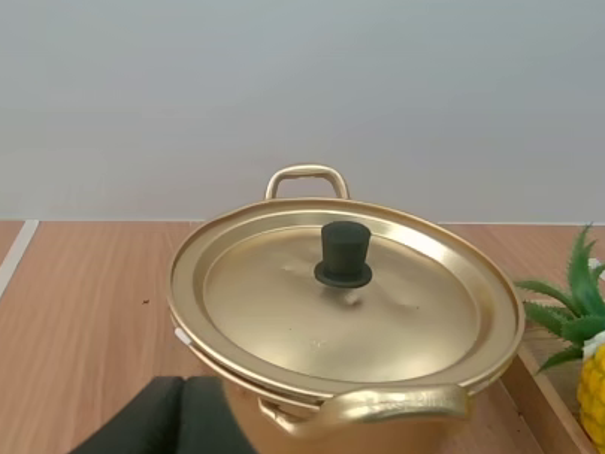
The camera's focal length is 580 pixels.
How far off is the surface at [269, 399] from the surface at [286, 277]? No need to be exact. Around 3 inches
If you measured straight from the surface at [387, 41] to the surface at [305, 151] with a ruler, what would you get? No need to be exact. Around 4 inches
How far back is the surface at [387, 41] relative to the surface at [532, 430], as seen by the camera? No need to be exact. Around 5 inches
